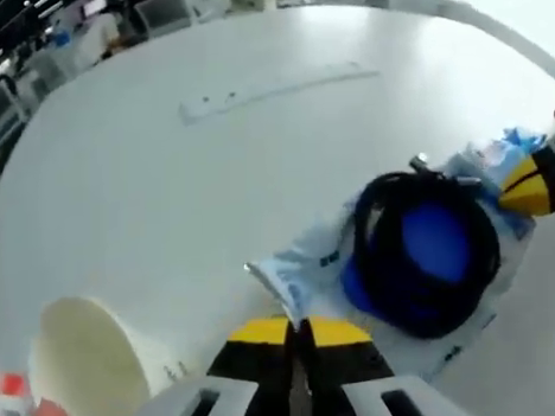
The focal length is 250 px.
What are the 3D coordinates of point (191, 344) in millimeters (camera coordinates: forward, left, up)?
(131, 54, -82)

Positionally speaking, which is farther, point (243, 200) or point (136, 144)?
point (136, 144)

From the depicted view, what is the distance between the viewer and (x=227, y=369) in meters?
0.069

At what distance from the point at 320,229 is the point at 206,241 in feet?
0.261

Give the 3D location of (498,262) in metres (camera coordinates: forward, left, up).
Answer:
(0.120, -0.151, -0.038)

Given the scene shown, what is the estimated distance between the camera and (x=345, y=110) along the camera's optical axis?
25.7 centimetres

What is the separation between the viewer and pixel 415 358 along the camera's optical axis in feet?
0.356

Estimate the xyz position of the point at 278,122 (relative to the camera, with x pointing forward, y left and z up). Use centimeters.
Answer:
(24.8, 0.0, 8.7)

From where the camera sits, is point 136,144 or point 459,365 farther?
point 136,144

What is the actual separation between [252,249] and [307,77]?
25.5 centimetres

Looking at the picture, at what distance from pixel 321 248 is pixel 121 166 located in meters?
0.221

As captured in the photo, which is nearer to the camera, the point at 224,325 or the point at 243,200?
the point at 224,325

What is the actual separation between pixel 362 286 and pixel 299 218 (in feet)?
0.219

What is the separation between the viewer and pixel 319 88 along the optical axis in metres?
0.290

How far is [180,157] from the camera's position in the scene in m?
0.228

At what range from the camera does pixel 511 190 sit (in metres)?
0.133

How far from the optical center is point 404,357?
0.361ft

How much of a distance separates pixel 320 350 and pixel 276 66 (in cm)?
36.9

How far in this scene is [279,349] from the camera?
8.0 centimetres

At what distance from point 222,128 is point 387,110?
7.32 inches

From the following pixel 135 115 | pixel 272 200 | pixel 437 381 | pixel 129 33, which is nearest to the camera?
pixel 437 381

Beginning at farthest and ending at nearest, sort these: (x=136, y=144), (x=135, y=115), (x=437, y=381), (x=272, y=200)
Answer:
1. (x=135, y=115)
2. (x=136, y=144)
3. (x=272, y=200)
4. (x=437, y=381)

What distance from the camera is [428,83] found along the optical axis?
1.016 feet
